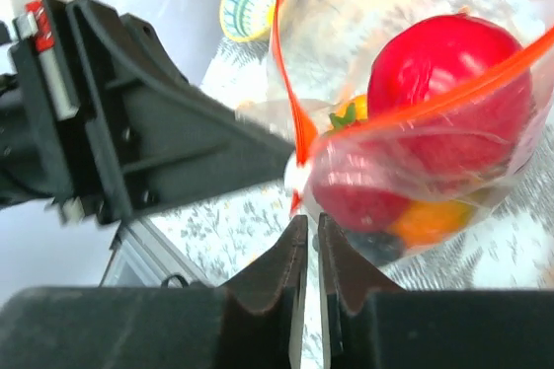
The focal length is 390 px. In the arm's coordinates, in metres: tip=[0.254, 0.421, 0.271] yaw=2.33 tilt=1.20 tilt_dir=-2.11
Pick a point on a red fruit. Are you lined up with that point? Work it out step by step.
Red fruit: pixel (446, 50)
Going straight down, the gripper lands at: (475, 249)
Offset right in the picture ≈ 0.052 m (as if seen from straight overhead; perspective puts the point's pixel left of the landing spot)
Offset up in the picture ≈ 0.065 m
Picture right, in the arm's axes = (cos(yaw), sin(yaw)) = (cos(2.33), sin(2.33)) = (-0.688, 0.725)
Picture up, in the arm's axes = (-sin(yaw), cos(yaw)) = (-0.725, -0.688)
Move = offset right · picture right + offset up · picture up = 0.052 · (-0.688, 0.725) + 0.065 · (-0.725, -0.688) = (-0.083, -0.007) m
New position = tip + move = (0.254, 0.421) + (-0.083, -0.007) = (0.171, 0.414) m
Distance to move = √((-0.083)² + (-0.007)²) = 0.083 m
Lined up (within 0.02 m)? 0.083 ≥ 0.02, so no
